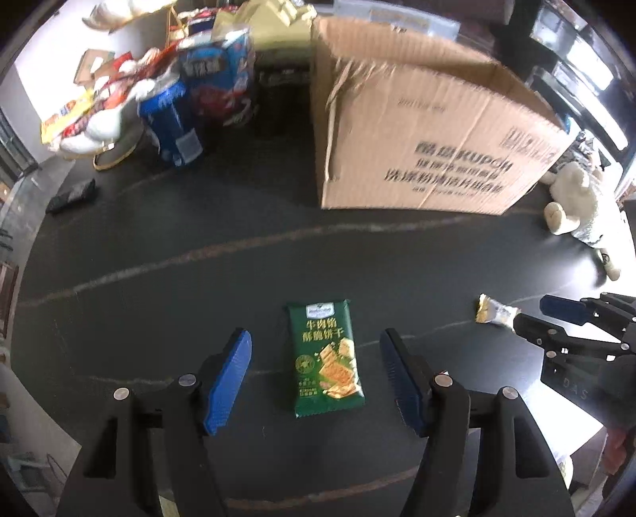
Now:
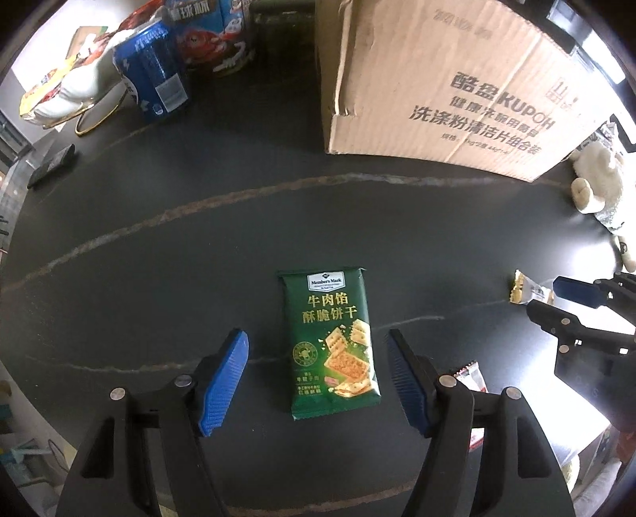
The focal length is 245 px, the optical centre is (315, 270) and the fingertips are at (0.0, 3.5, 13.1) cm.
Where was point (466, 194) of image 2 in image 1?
[438, 234]
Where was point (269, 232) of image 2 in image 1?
[276, 273]
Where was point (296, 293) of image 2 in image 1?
[297, 319]
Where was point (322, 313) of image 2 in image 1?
[317, 334]
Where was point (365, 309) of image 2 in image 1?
[350, 330]
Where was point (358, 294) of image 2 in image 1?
[344, 319]
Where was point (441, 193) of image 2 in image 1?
[415, 235]
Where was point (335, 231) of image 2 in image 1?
[327, 272]
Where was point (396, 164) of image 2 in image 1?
[376, 214]
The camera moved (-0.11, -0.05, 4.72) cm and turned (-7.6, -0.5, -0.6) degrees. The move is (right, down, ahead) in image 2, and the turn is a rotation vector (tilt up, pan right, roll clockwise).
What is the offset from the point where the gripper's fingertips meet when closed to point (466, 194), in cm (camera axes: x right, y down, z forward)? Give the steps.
In image 1: (438, 234)
Lens distortion: too large to triangulate
Estimated depth ≈ 16.9 cm
Right of the camera ≈ 12.7 cm
Down from the camera ≈ -6.3 cm
Offset = (right, down, depth) − fingertips = (12.7, -6.3, 16.9) − (0.0, 3.5, 13.1) = (12.7, -9.8, 3.8) cm
Between the fingers? no
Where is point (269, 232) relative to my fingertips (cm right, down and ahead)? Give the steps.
In image 1: (276, 273)
Lens distortion: small
With the camera's turn undone = (276, 273) rotated by (7.6, 0.5, 0.6) degrees = (278, 240)
Parallax in x = 278 − 269 = 9 px, too small to triangulate
Estimated depth ≈ 15.7 cm
Right of the camera = (x − centre x) × depth ÷ focal length = (269 − 315) × 15.7 ÷ 245 = -2.9 cm
Down from the camera = (y − centre y) × depth ÷ focal length = (232 − 270) × 15.7 ÷ 245 = -2.4 cm
Offset = (right, down, depth) − fingertips = (-2.9, -2.4, 15.7) − (0.0, 3.5, 13.1) = (-2.9, -5.9, 2.6) cm
Between the fingers? no
